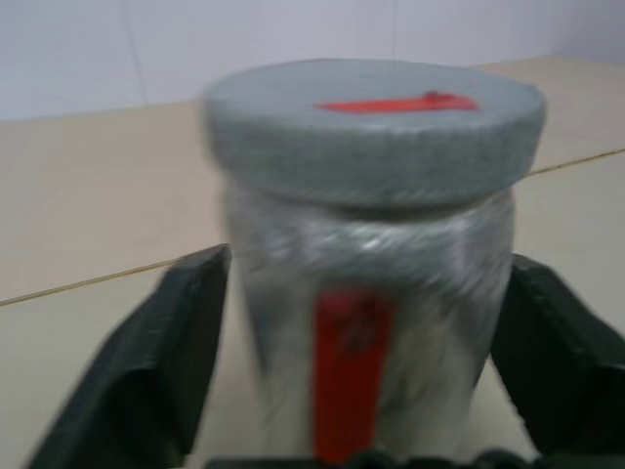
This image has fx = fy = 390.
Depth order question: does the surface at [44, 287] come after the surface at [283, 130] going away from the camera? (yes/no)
yes
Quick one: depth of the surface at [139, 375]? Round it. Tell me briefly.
0.06 meters, roughly.
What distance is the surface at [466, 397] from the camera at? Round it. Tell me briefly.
0.07 meters from the camera.
